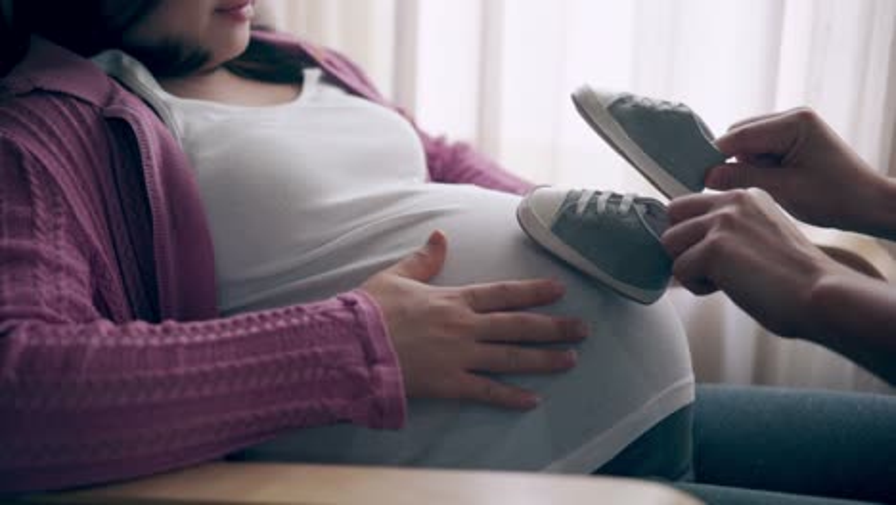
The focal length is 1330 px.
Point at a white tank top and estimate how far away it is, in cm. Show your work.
Position in the image: (370, 220)
Endpoints: (100, 60), (640, 433)
Size in pixels = sqrt((640 - 100)^2 + (433 - 60)^2) = 656 px
Actual size: about 48.4 cm
Depth = focal length * actual size / size in pixels = 1330 * 48.4 / 656 = 98.1 cm
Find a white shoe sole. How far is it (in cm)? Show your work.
Position in the image: (577, 259)
Endpoints: (517, 217), (651, 303)
Size in pixels = sqrt((651 - 517)^2 + (303 - 217)^2) = 159 px
Actual size: about 11.4 cm
Depth = focal length * actual size / size in pixels = 1330 * 11.4 / 159 = 95.4 cm
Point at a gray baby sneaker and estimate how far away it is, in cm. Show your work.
Position in the image: (602, 238)
Endpoints: (523, 199), (671, 270)
Size in pixels = sqrt((671 - 523)^2 + (270 - 199)^2) = 164 px
Actual size: about 11.5 cm
Depth = focal length * actual size / size in pixels = 1330 * 11.5 / 164 = 93.3 cm
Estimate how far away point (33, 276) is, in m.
0.828
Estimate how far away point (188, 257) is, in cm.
93.7
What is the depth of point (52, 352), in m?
0.796
